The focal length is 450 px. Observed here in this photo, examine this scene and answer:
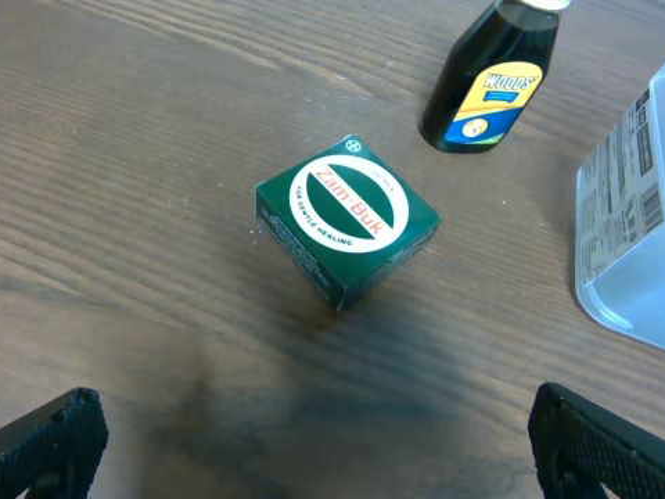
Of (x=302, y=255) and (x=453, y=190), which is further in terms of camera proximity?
(x=453, y=190)

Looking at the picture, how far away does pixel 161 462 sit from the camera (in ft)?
0.541

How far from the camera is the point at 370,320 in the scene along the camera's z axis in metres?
0.210

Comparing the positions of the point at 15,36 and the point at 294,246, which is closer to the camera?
the point at 294,246

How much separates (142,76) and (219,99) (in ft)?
0.163

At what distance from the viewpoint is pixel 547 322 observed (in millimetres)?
226

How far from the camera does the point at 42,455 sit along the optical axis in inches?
2.86

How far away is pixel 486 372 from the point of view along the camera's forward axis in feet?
0.680

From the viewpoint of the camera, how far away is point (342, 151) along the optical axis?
0.227 m

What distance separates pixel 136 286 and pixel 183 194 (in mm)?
55

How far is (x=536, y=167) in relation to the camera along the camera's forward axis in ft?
0.926

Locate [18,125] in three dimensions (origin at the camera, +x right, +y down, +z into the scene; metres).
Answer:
(-0.170, -0.067, 0.232)

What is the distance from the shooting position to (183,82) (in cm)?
27.0

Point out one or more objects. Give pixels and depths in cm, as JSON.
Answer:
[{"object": "green Zam-Buk box", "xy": [344, 221], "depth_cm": 20.5}, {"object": "small dark bottle", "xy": [491, 83], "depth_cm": 23.3}]

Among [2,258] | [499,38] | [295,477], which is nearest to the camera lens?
[295,477]

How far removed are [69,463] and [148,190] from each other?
0.167 m

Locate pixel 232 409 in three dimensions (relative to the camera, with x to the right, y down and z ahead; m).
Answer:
(-0.041, 0.065, 0.179)

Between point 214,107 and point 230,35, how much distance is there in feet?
0.231
